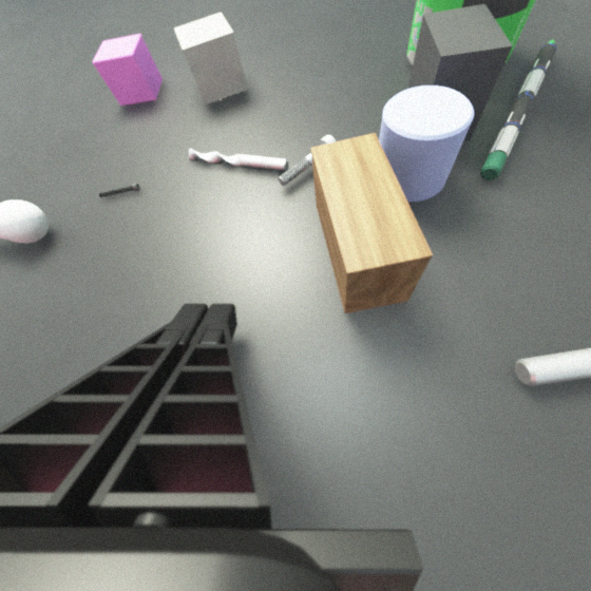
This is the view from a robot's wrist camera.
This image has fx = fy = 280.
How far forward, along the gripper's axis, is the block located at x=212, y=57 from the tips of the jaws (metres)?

0.143 m

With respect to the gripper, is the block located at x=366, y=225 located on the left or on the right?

right

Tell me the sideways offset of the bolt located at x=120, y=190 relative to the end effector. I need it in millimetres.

75 mm left

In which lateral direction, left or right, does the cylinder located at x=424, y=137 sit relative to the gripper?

right

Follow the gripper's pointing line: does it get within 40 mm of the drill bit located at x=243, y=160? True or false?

false

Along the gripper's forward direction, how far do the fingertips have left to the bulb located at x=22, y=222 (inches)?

2.1 in

